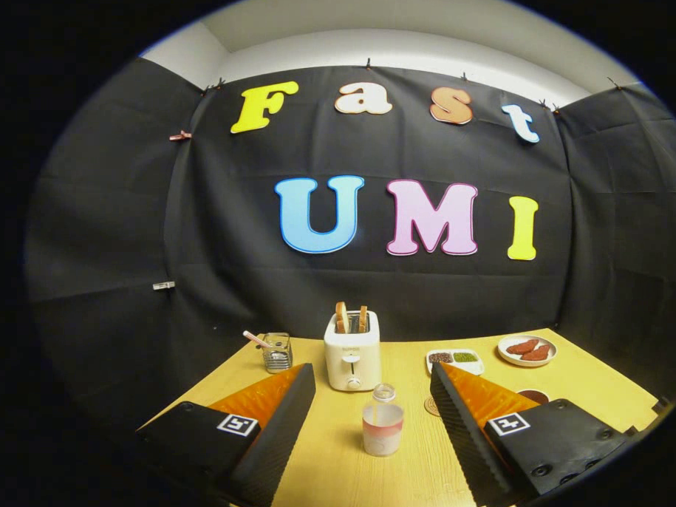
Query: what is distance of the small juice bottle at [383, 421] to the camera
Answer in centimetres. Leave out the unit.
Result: 23.7
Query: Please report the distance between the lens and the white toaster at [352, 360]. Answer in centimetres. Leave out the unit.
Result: 43.7
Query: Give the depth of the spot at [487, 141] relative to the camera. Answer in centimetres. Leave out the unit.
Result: 79.8
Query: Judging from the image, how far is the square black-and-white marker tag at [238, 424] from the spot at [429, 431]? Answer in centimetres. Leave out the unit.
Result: 43.0
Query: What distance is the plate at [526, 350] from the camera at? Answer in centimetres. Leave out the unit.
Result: 50.5
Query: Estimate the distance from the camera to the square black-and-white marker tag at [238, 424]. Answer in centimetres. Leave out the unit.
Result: 6.4
